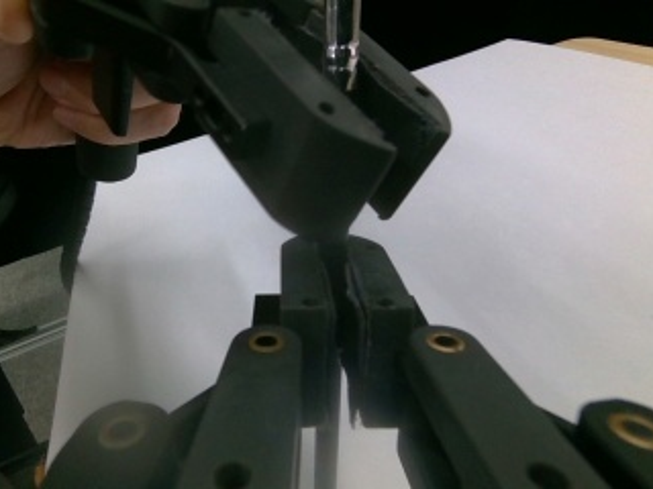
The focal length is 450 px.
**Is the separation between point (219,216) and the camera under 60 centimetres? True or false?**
true

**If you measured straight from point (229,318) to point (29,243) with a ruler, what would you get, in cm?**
Around 137.6 centimetres.

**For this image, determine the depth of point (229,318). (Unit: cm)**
Its depth is about 24.2 centimetres.

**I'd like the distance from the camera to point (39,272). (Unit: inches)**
Maybe 59.6 inches.

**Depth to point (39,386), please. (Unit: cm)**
Maybe 111.4 centimetres.

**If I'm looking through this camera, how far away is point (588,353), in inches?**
Somewhere near 7.6 inches.

